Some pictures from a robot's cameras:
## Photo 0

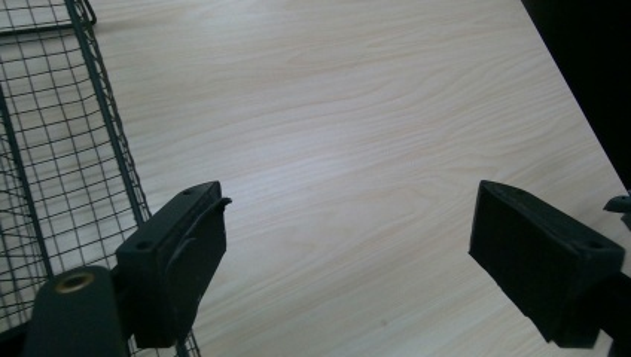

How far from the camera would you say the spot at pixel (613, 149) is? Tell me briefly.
49.7 cm or so.
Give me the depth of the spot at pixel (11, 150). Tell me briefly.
Approximately 24.5 cm.
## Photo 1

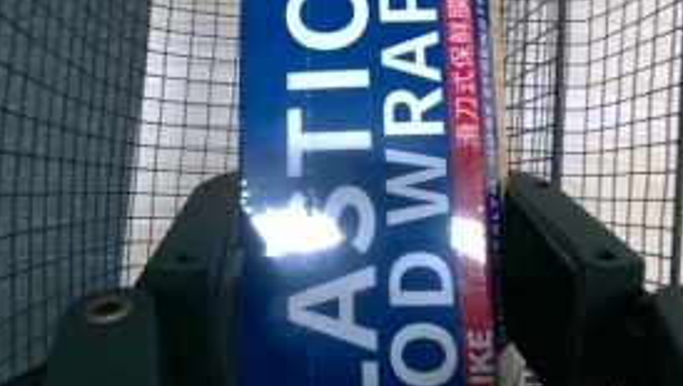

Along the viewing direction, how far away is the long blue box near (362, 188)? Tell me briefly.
I'd estimate 8.5 cm.
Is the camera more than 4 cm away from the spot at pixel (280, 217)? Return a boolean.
True
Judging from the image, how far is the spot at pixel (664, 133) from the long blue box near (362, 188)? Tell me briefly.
About 35.3 cm, straight-line.
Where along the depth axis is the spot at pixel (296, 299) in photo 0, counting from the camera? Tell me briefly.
Roughly 27.4 cm from the viewpoint.
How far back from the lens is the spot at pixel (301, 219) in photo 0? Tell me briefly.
It's 29.3 cm away.
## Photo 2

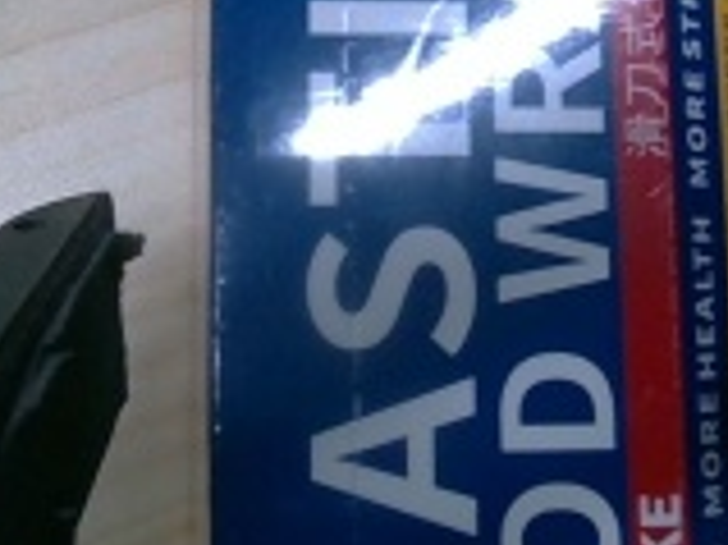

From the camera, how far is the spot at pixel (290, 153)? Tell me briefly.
Its depth is about 7.8 cm.
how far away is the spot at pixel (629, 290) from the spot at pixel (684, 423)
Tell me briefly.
Just about 1.1 cm.
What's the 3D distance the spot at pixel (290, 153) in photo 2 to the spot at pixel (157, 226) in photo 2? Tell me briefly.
Around 5.7 cm, point to point.
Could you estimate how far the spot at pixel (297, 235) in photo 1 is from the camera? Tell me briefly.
Close to 8.4 cm.
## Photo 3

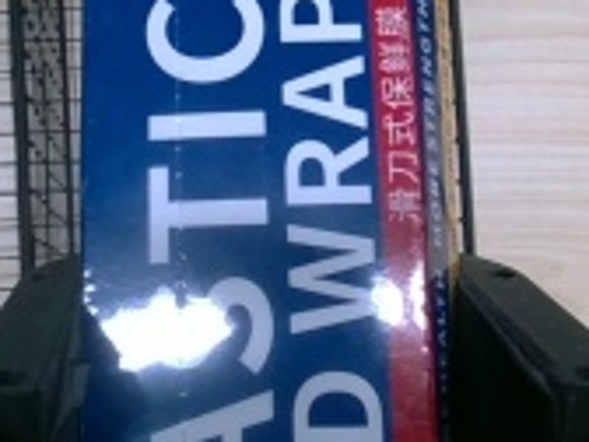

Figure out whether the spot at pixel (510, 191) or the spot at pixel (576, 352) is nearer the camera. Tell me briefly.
The spot at pixel (576, 352), by the look of it.
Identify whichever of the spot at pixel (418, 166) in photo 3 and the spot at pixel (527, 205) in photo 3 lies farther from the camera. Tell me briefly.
The spot at pixel (527, 205) in photo 3 lies farther out.
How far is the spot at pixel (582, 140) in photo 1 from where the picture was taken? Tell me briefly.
Approximately 35.9 cm.
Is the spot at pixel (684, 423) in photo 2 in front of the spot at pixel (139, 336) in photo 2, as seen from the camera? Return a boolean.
True
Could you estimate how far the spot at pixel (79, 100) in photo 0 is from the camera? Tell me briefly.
Roughly 26.7 cm.
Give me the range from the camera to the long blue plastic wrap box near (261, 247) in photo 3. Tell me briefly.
Estimated at 8.6 cm.
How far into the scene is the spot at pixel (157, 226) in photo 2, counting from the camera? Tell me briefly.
The depth is 13.1 cm.
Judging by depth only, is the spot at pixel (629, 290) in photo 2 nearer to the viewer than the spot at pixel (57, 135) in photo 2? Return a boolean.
True
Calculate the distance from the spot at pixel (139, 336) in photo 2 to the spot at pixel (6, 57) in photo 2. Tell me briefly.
Around 4.1 cm, point to point.
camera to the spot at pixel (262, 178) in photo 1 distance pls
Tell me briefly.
The camera is 8.6 cm from the spot at pixel (262, 178) in photo 1.
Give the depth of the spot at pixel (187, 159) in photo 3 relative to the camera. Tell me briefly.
Approximately 8.7 cm.
